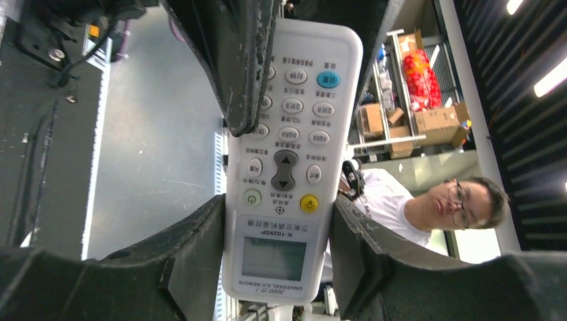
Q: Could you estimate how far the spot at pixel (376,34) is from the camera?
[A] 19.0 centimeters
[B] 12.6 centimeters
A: [B]
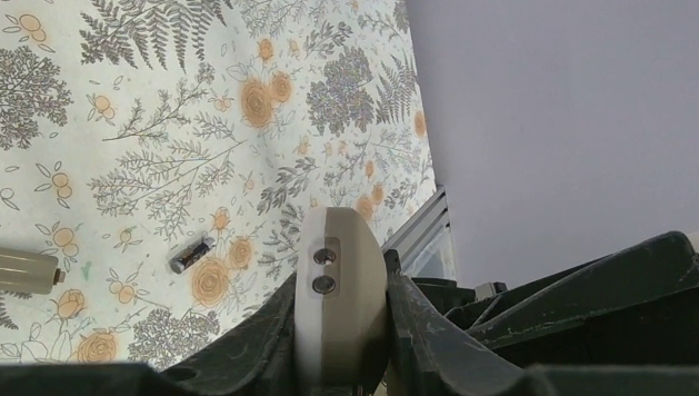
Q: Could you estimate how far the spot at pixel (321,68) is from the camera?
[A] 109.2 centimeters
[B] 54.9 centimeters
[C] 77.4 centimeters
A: [B]
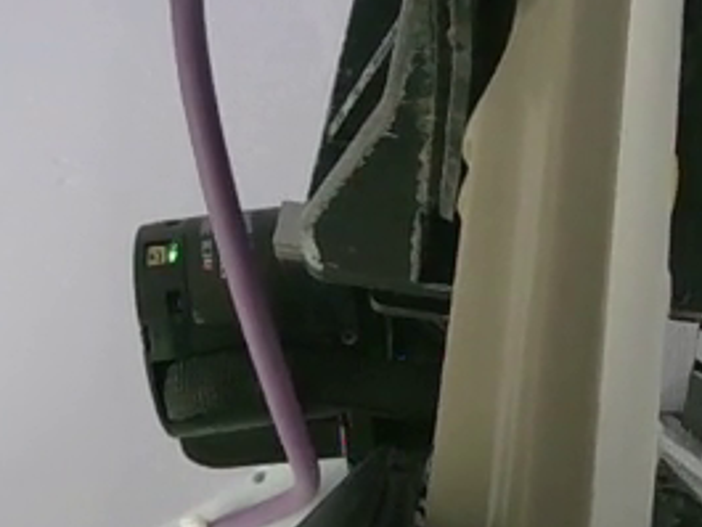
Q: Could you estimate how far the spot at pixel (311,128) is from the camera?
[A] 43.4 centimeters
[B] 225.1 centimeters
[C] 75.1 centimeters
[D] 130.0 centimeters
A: [C]
